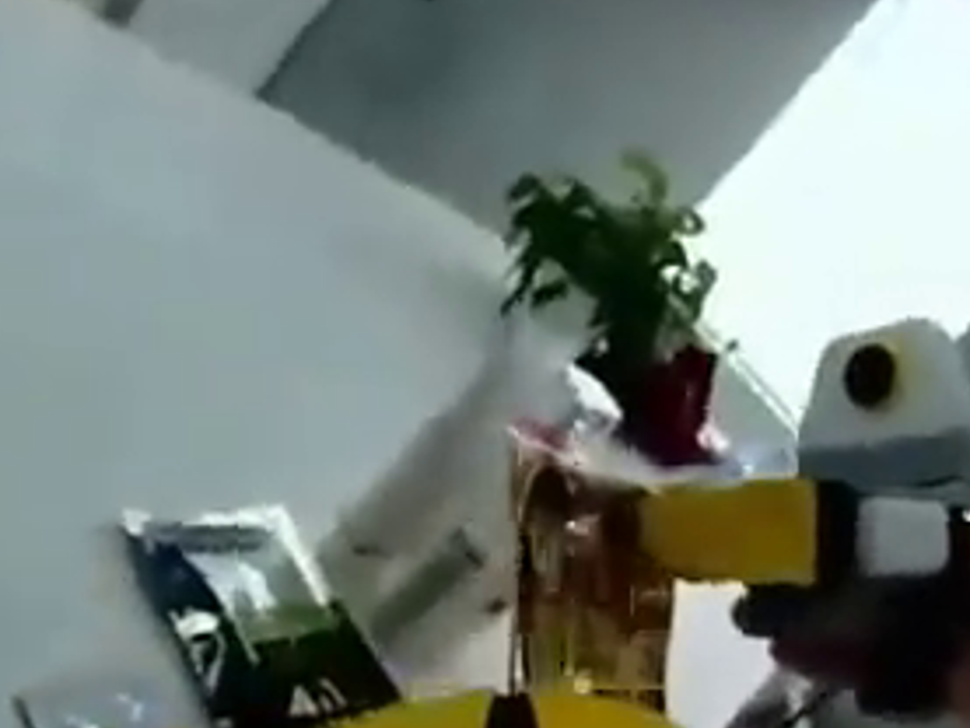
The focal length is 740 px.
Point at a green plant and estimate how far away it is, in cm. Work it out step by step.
Location: (590, 246)
Edges: (586, 187), (629, 372)
Span in the image = sqrt((629 - 586)**2 + (372 - 187)**2) = 190 px
Physical span ~ 29.5 cm
Depth = focal length * physical span / span in the image = 740 * 29.5 / 190 = 114.9 cm
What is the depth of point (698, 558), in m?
0.16
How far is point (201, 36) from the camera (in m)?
2.64
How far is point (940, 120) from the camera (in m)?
2.18
